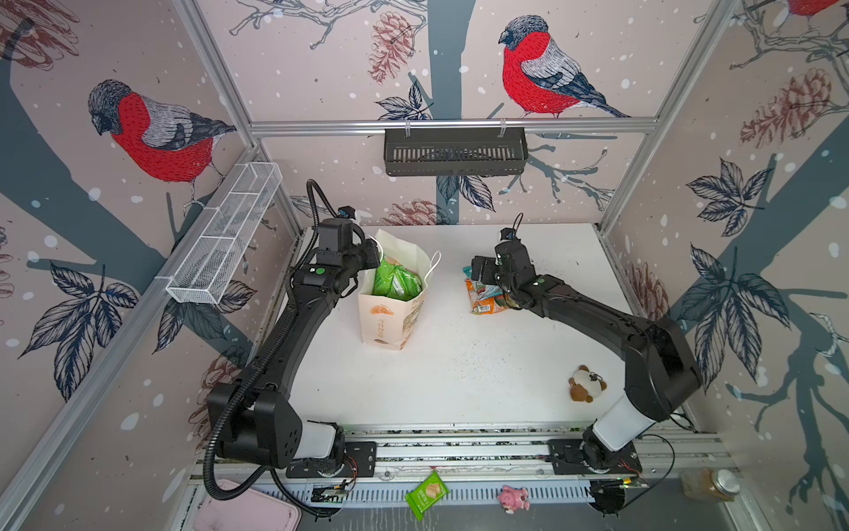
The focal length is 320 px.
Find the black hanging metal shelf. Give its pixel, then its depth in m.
(429, 154), 1.068 m
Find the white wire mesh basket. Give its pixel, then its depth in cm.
(257, 182), 93.4 cm
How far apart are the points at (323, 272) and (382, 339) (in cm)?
36.5
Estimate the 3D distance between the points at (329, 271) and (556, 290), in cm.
43.0
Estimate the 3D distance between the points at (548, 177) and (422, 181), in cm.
43.6
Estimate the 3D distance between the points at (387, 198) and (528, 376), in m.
0.75
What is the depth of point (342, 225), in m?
0.61
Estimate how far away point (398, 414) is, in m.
0.81
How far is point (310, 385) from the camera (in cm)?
88.3
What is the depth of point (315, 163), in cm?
106.3
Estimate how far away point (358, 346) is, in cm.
92.9
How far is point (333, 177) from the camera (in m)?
1.09
